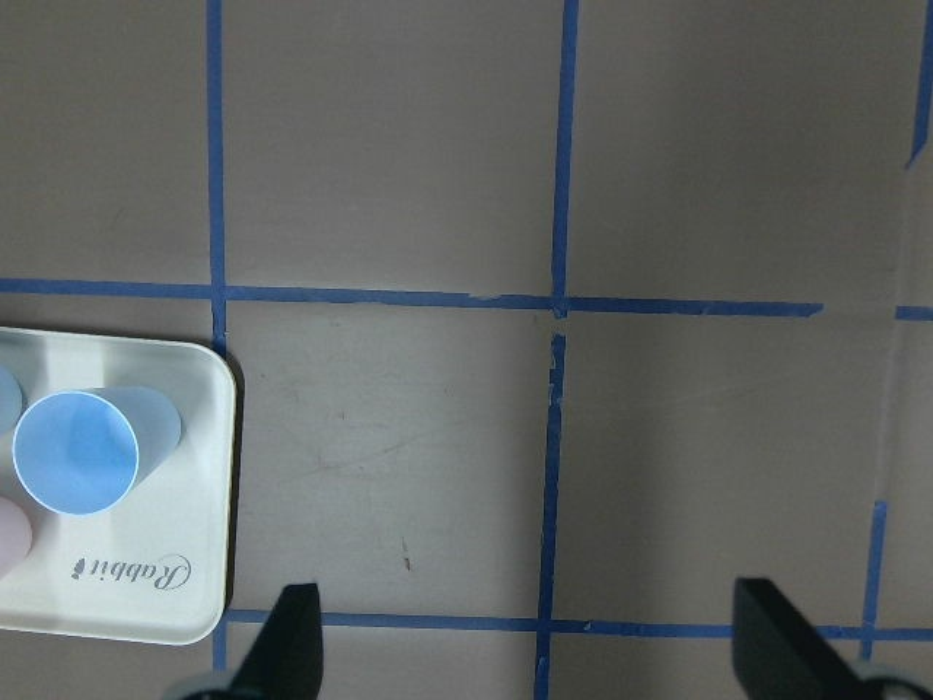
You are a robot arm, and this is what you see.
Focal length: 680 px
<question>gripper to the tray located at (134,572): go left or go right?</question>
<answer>left</answer>
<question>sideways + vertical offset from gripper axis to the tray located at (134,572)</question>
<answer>left by 0.263m, down by 0.142m</answer>
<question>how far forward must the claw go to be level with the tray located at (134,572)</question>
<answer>0.322m</answer>
